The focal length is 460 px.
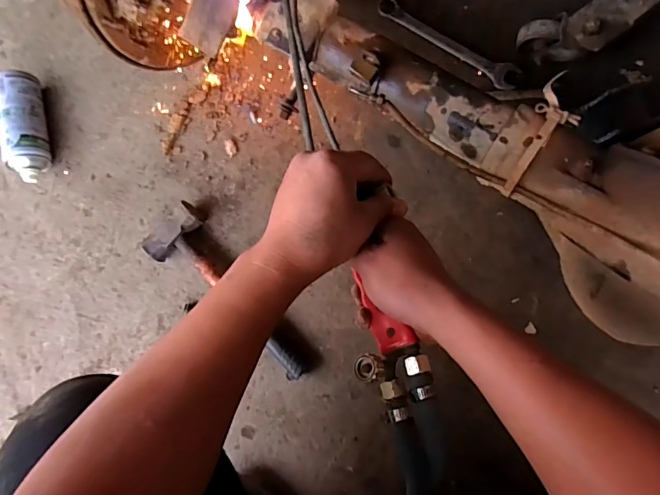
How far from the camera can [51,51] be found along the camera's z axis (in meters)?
0.840

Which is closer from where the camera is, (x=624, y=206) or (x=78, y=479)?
(x=78, y=479)

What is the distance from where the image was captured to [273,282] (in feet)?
1.072

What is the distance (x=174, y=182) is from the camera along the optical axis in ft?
2.513

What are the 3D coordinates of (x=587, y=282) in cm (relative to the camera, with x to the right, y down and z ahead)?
(26.4, 3.5, 44.6)

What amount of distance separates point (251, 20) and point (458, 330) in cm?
45.9

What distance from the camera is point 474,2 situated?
690 mm

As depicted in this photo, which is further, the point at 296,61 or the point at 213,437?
the point at 296,61

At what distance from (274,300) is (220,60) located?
1.871ft

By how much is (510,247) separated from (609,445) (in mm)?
432

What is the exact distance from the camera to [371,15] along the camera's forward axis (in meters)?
0.716

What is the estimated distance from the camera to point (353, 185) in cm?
35.6

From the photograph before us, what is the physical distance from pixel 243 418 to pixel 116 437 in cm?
44.1

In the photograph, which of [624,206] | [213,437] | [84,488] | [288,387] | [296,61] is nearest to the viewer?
[84,488]

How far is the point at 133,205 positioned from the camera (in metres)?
0.777

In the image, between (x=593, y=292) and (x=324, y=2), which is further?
(x=324, y=2)

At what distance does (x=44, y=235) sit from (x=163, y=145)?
0.252 metres

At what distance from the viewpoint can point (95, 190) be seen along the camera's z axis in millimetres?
791

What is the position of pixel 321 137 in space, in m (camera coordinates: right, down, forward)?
(-0.012, -0.179, 0.739)

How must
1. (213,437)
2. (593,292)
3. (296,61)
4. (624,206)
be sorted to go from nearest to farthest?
(213,437) → (624,206) → (593,292) → (296,61)

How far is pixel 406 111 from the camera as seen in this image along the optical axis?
1.710 ft

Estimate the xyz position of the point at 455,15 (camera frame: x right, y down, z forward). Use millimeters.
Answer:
(196, -362, 692)

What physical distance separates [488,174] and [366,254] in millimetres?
210
